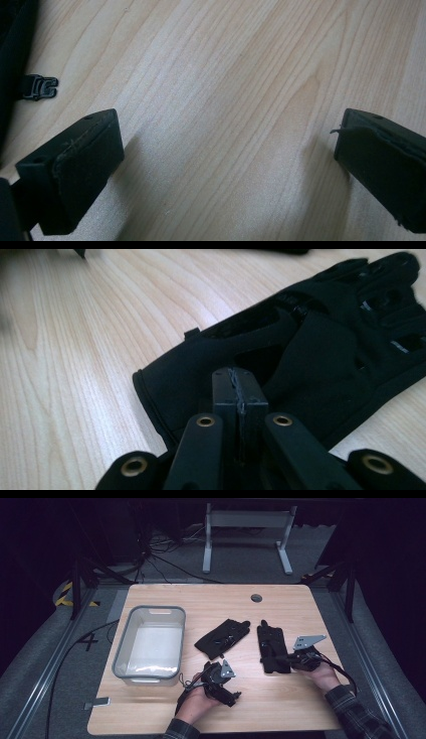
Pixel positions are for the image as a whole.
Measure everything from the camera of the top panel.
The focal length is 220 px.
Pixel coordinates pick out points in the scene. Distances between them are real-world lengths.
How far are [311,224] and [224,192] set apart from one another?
0.119ft

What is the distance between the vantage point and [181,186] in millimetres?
90

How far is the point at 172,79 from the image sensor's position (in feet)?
0.363

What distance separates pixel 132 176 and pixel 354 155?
0.283ft

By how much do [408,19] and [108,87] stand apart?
173 millimetres

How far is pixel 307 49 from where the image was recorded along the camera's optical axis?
11.8cm

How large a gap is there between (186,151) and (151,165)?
0.63 inches

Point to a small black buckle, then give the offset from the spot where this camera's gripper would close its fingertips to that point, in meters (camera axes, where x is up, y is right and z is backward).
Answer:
(38, 87), offset (0.019, -0.095, 0.006)

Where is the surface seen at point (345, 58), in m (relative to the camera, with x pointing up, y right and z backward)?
(0.033, 0.071, -0.116)

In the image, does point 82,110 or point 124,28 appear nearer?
point 82,110

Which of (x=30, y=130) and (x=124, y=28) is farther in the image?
(x=124, y=28)

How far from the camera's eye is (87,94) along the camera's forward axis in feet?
0.350

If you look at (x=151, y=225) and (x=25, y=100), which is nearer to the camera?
(x=151, y=225)

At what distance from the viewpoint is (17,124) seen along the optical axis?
0.101m

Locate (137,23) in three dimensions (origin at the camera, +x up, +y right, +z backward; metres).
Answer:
(0.056, -0.044, -0.125)

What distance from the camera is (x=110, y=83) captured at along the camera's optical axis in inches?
4.31

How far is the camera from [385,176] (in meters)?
0.065

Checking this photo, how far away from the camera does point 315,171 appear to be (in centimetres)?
9.3
